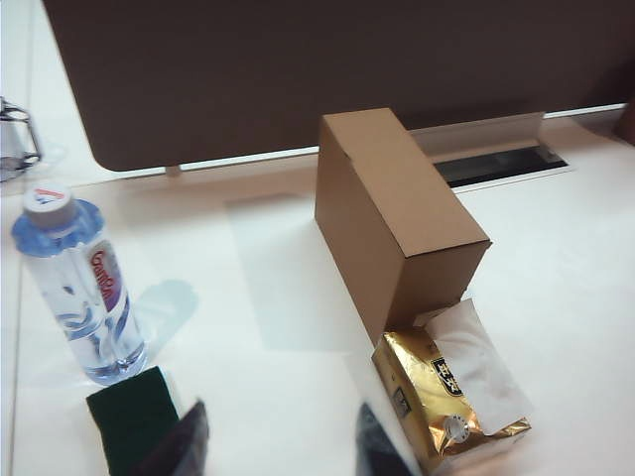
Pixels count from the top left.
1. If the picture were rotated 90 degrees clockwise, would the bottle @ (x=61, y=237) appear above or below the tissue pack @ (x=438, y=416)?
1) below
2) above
2
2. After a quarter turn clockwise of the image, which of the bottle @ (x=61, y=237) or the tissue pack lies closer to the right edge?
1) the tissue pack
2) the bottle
2
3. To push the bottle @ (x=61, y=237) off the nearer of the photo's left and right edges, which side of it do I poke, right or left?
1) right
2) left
1
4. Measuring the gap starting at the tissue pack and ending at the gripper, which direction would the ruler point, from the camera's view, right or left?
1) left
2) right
1
